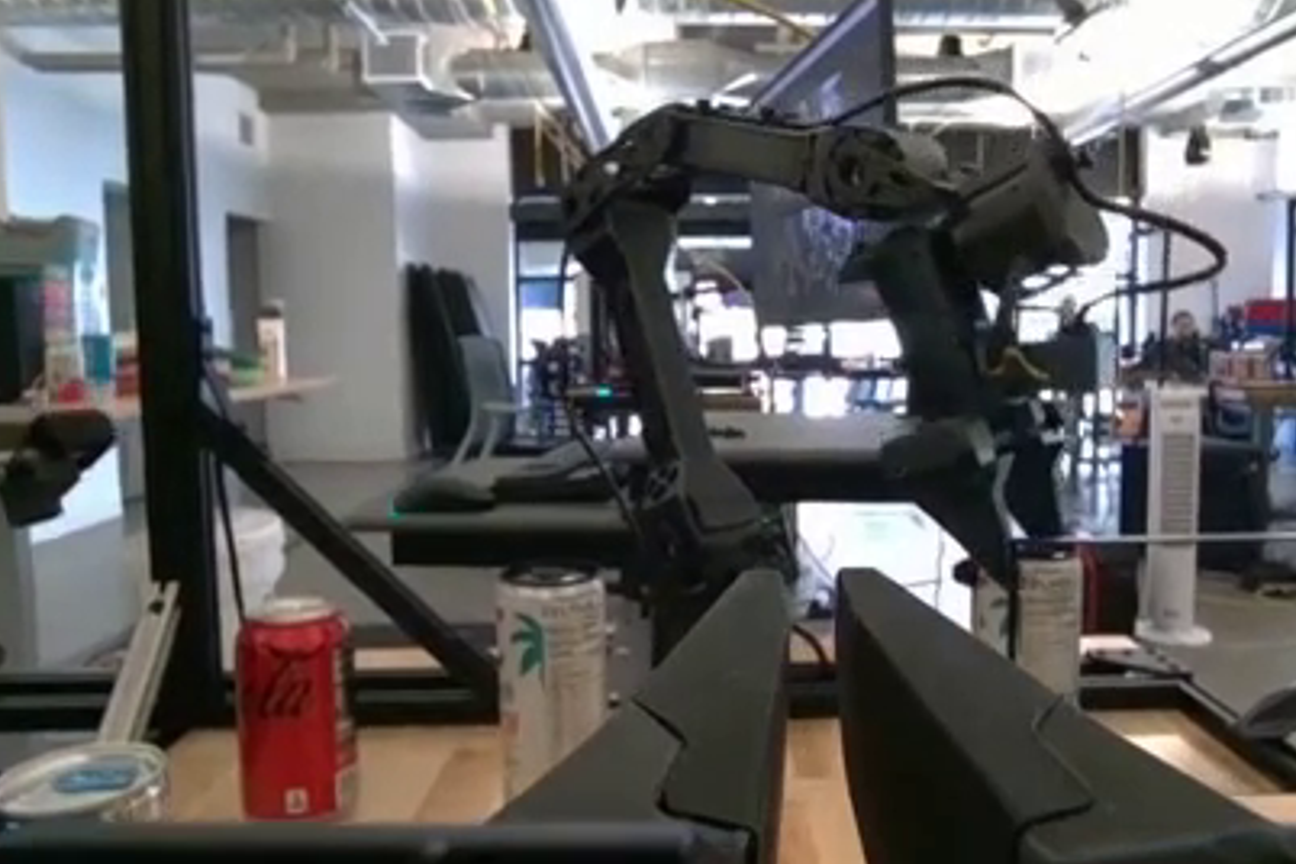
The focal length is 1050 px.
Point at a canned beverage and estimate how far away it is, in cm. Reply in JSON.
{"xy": [294, 662], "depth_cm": 57.5}
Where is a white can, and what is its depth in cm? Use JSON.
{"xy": [1039, 627], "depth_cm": 54.7}
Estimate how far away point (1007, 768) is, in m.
0.066
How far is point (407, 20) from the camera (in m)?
4.527
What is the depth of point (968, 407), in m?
0.593
